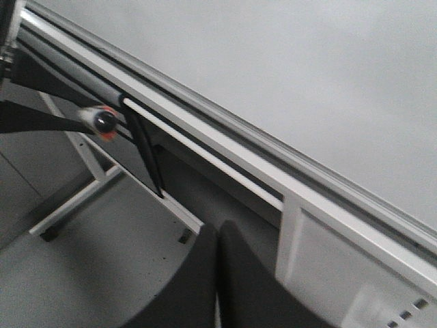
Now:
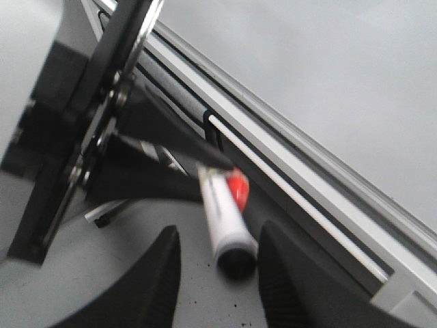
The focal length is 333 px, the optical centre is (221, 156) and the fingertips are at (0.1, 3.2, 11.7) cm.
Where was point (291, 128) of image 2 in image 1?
[194, 95]
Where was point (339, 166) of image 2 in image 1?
[233, 119]
